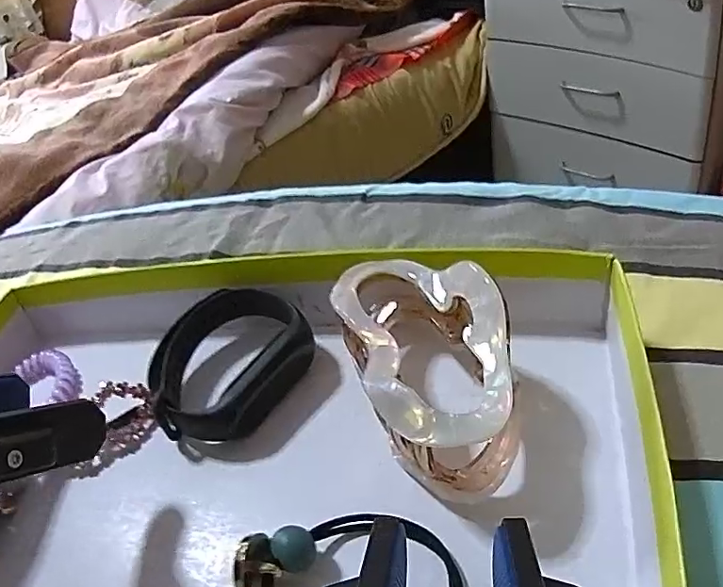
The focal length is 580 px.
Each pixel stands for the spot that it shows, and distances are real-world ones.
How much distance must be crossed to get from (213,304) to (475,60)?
854 millimetres

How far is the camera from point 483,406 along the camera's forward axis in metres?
0.142

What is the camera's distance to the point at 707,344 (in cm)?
19.1

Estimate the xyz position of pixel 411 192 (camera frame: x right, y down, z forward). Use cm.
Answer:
(2.5, -5.4, 30.5)

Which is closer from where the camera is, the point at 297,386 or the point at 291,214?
the point at 297,386

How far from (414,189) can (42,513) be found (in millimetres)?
234

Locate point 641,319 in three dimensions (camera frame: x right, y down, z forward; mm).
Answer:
(108, 8, 207)

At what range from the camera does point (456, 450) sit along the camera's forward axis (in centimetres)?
14.2

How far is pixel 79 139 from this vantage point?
74.7 centimetres

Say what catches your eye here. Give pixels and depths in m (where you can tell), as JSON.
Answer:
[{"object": "tray", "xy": [662, 477], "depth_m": 0.121}, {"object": "hair tie", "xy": [290, 548]}]

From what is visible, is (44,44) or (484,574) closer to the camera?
(484,574)

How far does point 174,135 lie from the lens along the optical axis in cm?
62.3

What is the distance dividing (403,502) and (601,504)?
59 mm

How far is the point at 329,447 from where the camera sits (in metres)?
0.183

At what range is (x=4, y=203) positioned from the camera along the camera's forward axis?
585 millimetres

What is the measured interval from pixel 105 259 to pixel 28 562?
0.629 ft

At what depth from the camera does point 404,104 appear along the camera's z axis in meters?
0.878

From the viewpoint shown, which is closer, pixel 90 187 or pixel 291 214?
pixel 291 214
